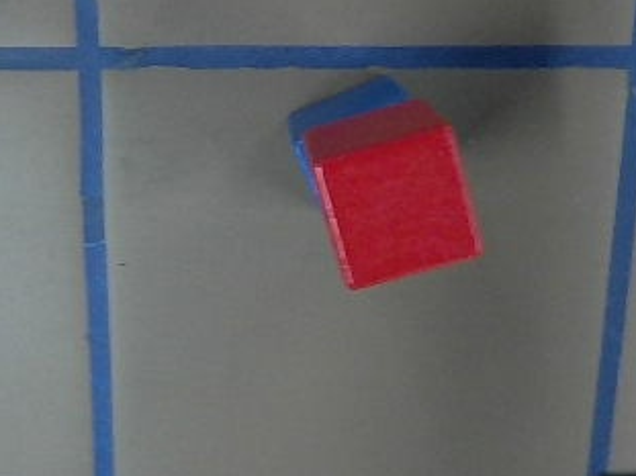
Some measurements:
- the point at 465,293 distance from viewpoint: 0.447 meters.
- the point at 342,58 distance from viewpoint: 0.406 meters.
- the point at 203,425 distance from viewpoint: 0.459 meters.
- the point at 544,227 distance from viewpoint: 0.440 meters.
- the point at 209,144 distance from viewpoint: 0.413 meters.
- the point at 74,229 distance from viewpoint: 0.421 meters.
